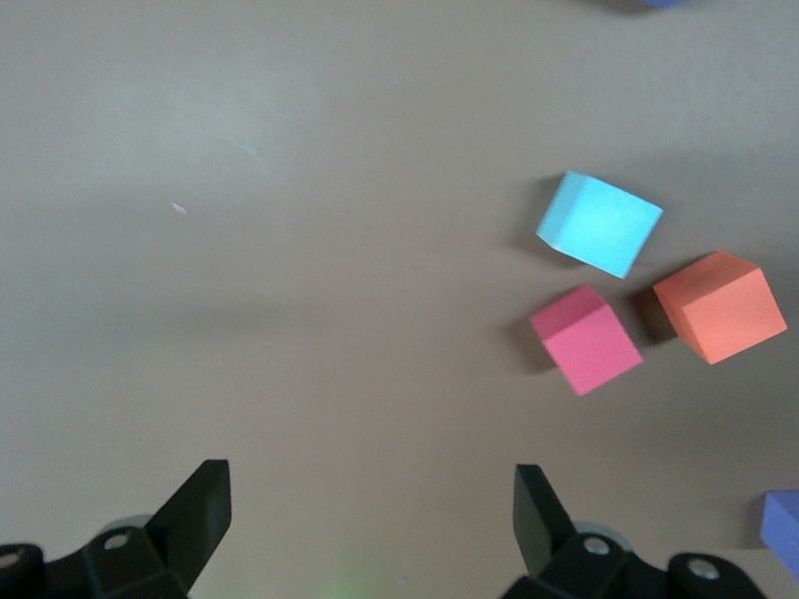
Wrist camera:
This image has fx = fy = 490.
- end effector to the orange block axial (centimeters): 21.2
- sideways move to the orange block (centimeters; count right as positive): 25.5
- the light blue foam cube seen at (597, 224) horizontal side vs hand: right
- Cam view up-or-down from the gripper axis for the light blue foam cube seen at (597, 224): up
